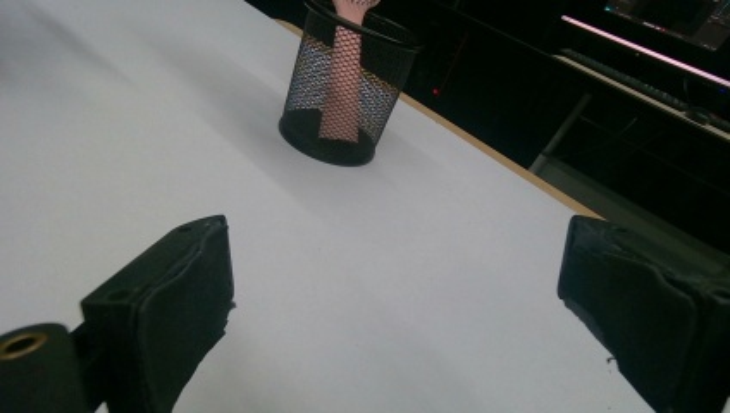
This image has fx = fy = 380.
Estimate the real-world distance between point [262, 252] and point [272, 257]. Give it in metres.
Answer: Estimated: 0.006 metres.
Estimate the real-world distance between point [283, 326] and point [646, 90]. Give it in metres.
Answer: Estimated: 1.527 metres.
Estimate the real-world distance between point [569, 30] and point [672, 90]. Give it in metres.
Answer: Estimated: 0.412 metres.
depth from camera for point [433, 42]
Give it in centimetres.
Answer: The camera is 174.3 centimetres from point [433, 42].
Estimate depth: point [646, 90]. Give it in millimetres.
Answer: Point [646, 90] sits about 1245 millimetres away.
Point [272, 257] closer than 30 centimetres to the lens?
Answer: Yes
